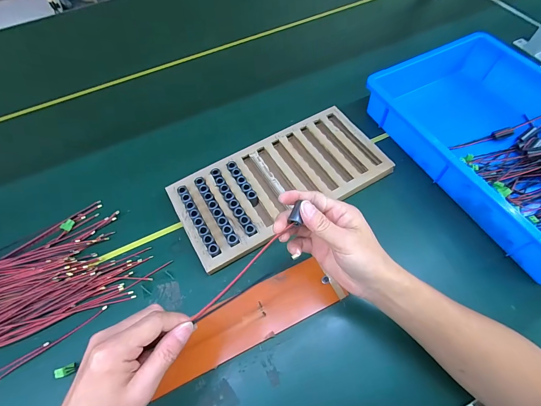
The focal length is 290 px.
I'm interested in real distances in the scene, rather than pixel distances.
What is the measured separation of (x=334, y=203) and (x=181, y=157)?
1.165 ft

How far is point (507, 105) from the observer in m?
0.56

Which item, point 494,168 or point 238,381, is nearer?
point 238,381

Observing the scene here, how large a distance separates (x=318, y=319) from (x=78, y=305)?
34.6 centimetres

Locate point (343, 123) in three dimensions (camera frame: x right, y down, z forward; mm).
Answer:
(139, -150, 542)

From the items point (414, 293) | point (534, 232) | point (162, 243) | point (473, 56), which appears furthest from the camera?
point (473, 56)

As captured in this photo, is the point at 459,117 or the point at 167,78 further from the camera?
the point at 167,78

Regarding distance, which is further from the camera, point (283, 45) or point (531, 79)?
point (283, 45)

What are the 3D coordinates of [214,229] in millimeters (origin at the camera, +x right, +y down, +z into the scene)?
(-88, 42, 456)

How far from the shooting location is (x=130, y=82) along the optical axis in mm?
727

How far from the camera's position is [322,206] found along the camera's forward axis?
1.099 feet

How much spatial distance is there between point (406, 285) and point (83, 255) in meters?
0.46

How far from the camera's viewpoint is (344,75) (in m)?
0.73

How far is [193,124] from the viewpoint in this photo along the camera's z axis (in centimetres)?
62.5

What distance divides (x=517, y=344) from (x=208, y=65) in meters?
0.83

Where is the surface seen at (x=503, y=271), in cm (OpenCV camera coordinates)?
(33.5, 9.9, 41.3)

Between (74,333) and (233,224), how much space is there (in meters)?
0.27

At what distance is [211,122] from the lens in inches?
24.56

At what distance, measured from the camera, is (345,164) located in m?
0.50

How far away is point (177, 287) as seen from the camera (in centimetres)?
43.1

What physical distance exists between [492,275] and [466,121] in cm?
37.4

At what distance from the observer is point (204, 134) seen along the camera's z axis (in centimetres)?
60.3

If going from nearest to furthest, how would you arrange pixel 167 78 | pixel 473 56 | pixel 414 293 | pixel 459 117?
pixel 414 293 < pixel 473 56 < pixel 459 117 < pixel 167 78
